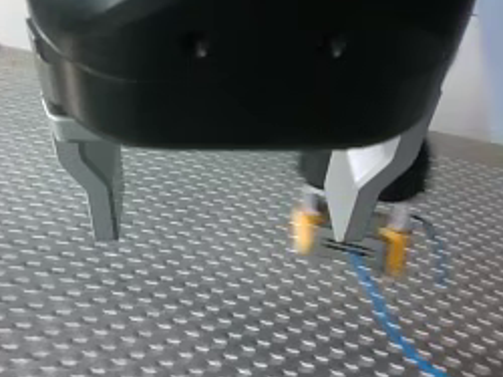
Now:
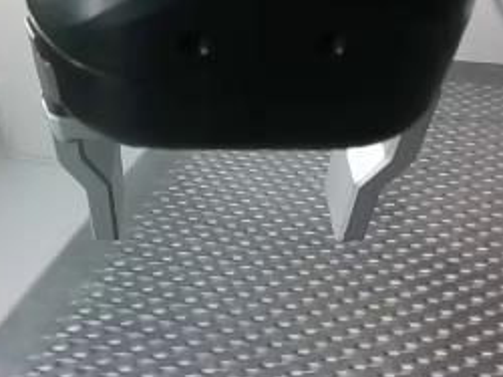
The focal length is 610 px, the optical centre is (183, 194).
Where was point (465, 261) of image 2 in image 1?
[139, 278]
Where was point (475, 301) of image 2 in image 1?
[136, 321]
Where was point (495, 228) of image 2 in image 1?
[179, 246]
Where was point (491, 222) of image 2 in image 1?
[177, 240]
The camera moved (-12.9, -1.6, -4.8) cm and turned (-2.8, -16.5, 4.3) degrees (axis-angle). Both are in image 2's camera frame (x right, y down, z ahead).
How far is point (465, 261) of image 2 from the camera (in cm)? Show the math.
Match in image 1: (139, 278)
Lens distortion: small
With the camera's turn undone = (139, 278) rotated by (2.8, 16.5, -4.3) degrees = (322, 246)
Shift in x = 322 − 465 = -143 px
Pixels from centre = 322 − 183 = 139 px
Depth = (focal length × move right − pixels from centre × move ahead) ÷ shift = (610 × (-12.9) − 139 × (-4.8)) ÷ (-143) = (-7869 − (-667.2)) ÷ (-143) = -7201.8 ÷ (-143) = 50.4 cm
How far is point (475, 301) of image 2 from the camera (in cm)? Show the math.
Match in image 1: (136, 321)
Lens distortion: small
With the camera's turn undone = (136, 321) rotated by (2.8, 16.5, -4.3) degrees = (322, 289)
Shift in x = 322 − 475 = -153 px
Pixels from centre = 322 − 183 = 139 px
Depth = (focal length × move right − pixels from centre × move ahead) ÷ shift = (610 × (-12.9) − 139 × (-4.8)) ÷ (-153) = (-7869 − (-667.2)) ÷ (-153) = -7201.8 ÷ (-153) = 47.1 cm
